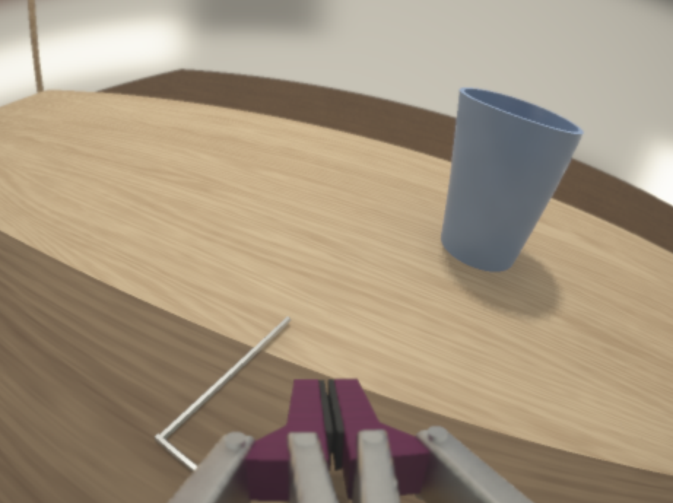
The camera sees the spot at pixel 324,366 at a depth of 16.5 cm.
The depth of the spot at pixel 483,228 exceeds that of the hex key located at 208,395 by 8.4 cm.
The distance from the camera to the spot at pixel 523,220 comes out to 21.4 cm.
